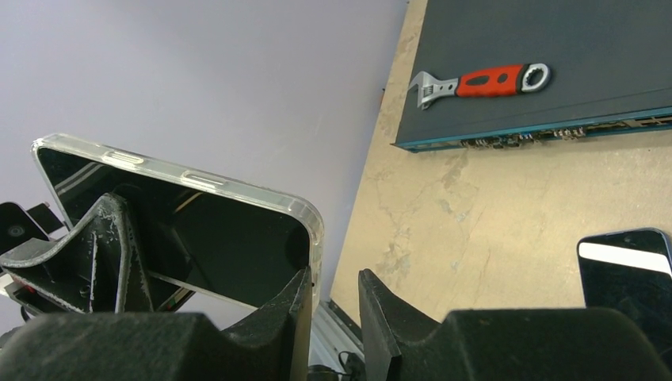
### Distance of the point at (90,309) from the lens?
~18.6 cm.

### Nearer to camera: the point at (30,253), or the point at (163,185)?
The point at (163,185).

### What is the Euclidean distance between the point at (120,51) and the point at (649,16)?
~72.8 cm.

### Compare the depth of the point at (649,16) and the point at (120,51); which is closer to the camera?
The point at (649,16).

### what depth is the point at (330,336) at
~73.3 cm.

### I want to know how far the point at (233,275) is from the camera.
~17.7 cm.

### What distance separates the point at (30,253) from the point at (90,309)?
~5.8 cm.

